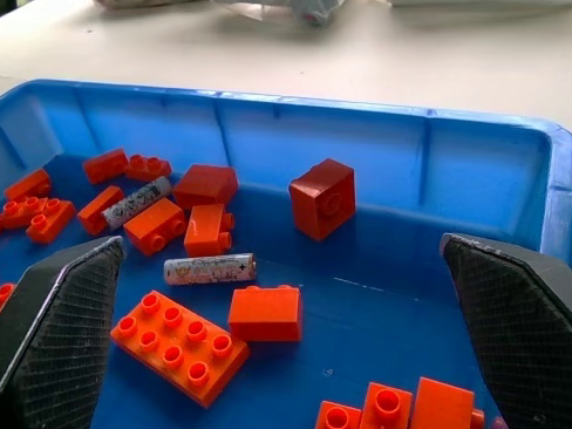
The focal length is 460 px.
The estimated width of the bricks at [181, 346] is 2.9 cm.
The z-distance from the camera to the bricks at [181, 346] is 19.9 cm.
